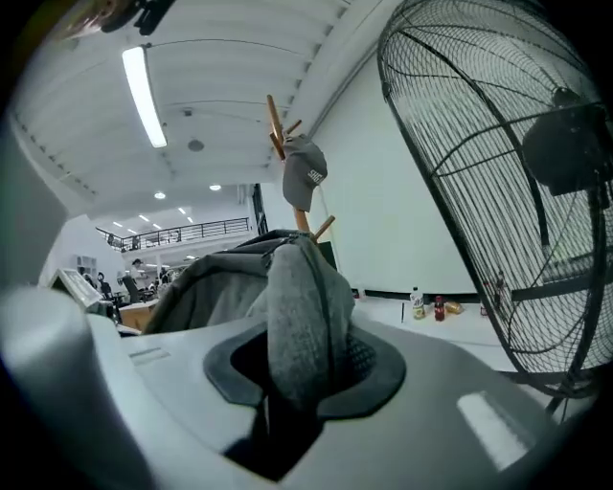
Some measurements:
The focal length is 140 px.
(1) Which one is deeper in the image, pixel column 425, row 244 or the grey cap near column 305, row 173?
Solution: The more distant is pixel column 425, row 244.
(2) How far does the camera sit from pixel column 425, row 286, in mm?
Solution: Around 866 millimeters.
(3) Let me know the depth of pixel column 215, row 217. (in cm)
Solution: Approximately 552.8 centimeters.
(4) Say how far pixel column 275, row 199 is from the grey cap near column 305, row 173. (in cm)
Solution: Around 254.6 centimeters, point to point.
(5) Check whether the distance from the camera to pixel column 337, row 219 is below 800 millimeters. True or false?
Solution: false
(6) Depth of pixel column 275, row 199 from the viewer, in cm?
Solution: I'd estimate 275.3 centimeters.
